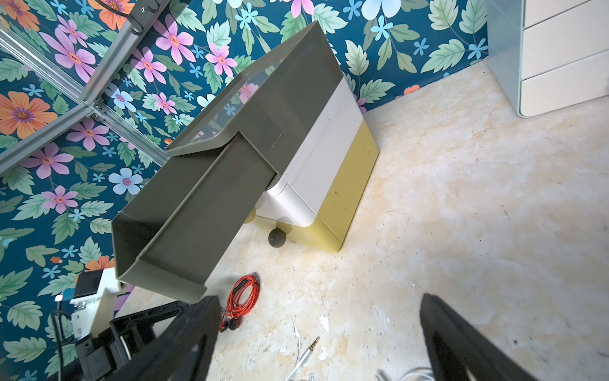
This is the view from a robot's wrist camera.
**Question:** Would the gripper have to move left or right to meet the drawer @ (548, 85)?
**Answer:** right

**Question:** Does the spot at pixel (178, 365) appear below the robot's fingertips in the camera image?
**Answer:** yes

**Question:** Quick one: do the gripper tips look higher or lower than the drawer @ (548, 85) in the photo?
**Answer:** lower

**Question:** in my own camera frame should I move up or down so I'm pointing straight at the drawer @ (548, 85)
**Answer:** up

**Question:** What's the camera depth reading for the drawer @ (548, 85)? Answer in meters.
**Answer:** 0.244

